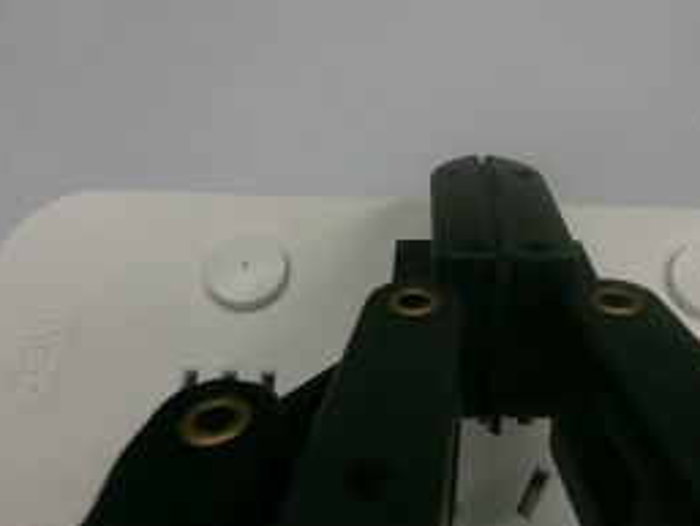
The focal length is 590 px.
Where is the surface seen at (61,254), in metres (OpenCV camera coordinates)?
(-0.052, -0.002, 0.116)

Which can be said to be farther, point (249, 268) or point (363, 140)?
point (363, 140)

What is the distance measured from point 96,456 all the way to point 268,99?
0.11m

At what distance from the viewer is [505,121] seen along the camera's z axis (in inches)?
6.47

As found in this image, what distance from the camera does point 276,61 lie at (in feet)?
0.59

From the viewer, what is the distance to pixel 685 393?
0.06 meters

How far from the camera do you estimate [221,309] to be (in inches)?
4.25

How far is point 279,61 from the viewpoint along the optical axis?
0.18 metres

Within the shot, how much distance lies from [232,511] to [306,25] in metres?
0.17

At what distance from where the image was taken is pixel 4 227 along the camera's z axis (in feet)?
0.53

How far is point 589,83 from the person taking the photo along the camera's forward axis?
0.552 feet

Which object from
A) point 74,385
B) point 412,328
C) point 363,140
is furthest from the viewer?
point 363,140

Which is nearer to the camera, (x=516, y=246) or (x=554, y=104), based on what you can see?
(x=516, y=246)

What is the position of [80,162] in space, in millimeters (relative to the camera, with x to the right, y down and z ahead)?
(-71, -27, 169)

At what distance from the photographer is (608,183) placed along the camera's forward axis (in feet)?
0.50

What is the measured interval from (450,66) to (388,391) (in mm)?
138

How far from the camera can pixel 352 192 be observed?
0.517 feet

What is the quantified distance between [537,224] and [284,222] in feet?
0.16

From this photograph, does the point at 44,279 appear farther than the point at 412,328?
Yes

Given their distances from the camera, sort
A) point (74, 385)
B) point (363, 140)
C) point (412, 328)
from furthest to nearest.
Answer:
point (363, 140) → point (74, 385) → point (412, 328)

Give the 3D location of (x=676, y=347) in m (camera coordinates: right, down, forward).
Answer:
(0.037, 0.010, 0.063)

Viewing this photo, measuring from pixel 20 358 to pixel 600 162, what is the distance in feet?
0.46

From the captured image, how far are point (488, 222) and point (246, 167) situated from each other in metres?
0.09
